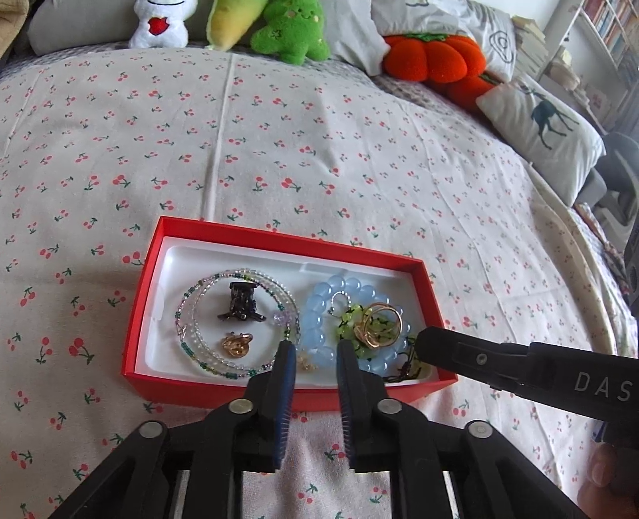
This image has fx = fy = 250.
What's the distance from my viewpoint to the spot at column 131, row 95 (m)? 0.256
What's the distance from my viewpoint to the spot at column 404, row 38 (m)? 0.623
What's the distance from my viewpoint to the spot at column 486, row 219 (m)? 0.385
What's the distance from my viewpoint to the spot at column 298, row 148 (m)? 0.314
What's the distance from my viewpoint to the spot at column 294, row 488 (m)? 0.137
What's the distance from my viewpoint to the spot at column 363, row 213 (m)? 0.281
